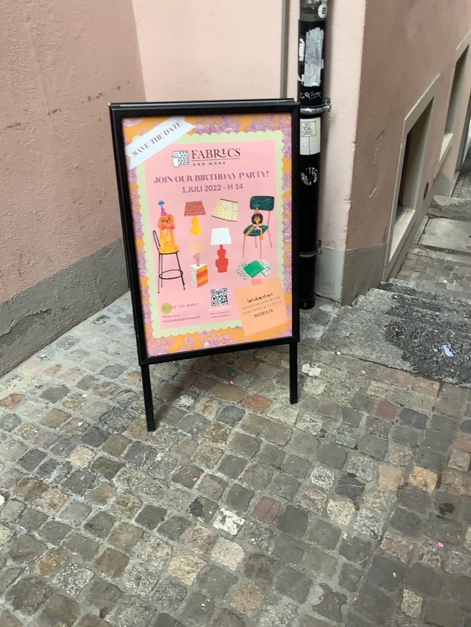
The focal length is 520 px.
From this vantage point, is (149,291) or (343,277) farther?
(343,277)

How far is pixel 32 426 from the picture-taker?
1.99 metres

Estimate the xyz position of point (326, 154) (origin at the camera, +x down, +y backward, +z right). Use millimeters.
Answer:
(-686, -2346, 413)

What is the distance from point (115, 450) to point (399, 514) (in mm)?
1001

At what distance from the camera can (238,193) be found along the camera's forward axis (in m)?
1.85

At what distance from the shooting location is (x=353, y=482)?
5.90 feet

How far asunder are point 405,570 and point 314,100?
1796 mm

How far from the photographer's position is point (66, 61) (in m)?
2.09

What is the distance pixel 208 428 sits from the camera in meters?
2.01

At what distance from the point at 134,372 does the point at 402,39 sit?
2.25 m

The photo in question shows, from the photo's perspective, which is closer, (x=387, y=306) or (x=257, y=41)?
(x=257, y=41)

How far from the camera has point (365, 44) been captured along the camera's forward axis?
2115 millimetres

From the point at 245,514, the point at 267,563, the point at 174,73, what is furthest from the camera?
the point at 174,73

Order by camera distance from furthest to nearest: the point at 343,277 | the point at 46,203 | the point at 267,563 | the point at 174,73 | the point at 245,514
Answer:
the point at 343,277 > the point at 174,73 > the point at 46,203 > the point at 245,514 > the point at 267,563

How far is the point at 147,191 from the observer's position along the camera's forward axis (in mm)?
1764

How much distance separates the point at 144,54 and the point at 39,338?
139 centimetres

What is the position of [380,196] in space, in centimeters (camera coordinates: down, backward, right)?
(-66, -312, 87)

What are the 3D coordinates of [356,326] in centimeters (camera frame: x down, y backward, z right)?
(10, -264, 61)

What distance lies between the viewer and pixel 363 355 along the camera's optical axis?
244 centimetres

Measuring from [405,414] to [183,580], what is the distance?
3.58ft

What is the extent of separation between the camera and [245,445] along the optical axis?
6.36ft

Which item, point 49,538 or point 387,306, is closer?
point 49,538

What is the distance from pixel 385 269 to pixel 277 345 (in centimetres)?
168
